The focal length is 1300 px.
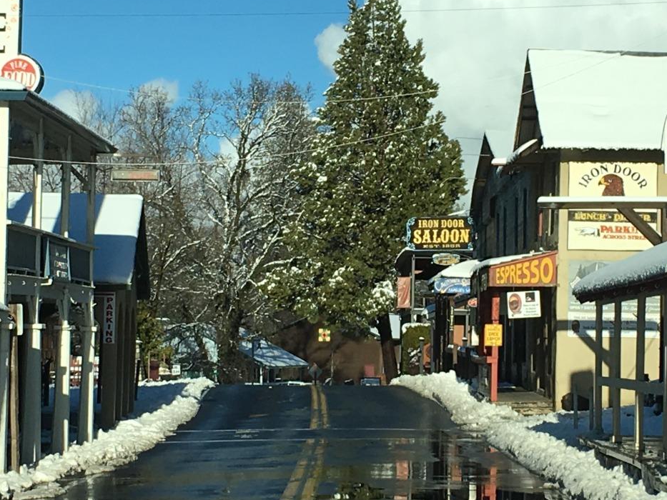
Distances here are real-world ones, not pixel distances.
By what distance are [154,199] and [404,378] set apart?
1413cm

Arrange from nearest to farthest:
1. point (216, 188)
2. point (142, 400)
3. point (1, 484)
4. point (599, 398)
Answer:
1. point (1, 484)
2. point (599, 398)
3. point (142, 400)
4. point (216, 188)

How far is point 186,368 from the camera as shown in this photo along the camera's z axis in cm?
6558

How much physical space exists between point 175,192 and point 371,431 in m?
31.2

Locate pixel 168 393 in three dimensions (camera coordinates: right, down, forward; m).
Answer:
(-5.34, 4.64, 42.42)

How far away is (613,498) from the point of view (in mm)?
16702

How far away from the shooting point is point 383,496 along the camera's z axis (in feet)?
58.1

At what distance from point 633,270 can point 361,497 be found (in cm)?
497

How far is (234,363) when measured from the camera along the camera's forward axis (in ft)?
206

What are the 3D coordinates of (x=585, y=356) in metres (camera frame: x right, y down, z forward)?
(6.92, 2.94, 35.62)

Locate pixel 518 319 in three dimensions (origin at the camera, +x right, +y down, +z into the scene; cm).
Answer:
(606, 228, 4244)

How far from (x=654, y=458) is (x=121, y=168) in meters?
20.0

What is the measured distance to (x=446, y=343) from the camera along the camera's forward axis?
56.6m

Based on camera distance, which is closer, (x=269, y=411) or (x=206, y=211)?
(x=269, y=411)

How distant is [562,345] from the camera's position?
35.6m

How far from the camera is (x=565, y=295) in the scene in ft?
117

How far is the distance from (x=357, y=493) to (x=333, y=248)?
4435cm

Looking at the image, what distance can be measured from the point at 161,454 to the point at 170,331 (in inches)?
1467

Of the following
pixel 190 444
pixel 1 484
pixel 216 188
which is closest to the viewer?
pixel 1 484

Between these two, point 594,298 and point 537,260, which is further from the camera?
point 537,260

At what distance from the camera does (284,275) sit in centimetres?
6061

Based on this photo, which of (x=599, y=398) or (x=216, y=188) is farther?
(x=216, y=188)

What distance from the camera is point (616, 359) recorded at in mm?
20611
